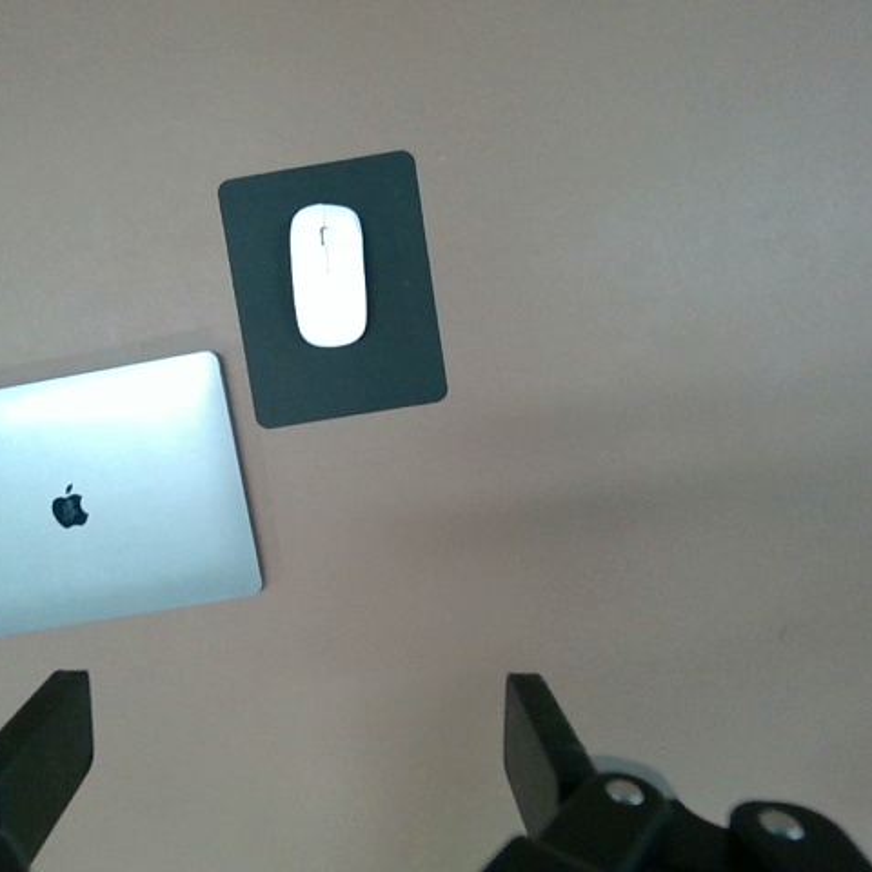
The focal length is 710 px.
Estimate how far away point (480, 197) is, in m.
0.58
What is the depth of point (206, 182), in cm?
57.6
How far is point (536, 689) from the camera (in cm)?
14.0
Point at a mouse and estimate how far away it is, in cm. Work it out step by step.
Pixel: (331, 275)
Opposite edges: (323, 203), (333, 347)
Size in pixels = sqrt((333 - 323)^2 + (347 - 203)^2) = 144 px
Real size ≈ 11.2 cm
Depth = focal length * real size / size in pixels = 710 * 11.2 / 144 = 55.2 cm
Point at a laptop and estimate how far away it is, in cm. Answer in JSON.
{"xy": [68, 496], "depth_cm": 59.9}
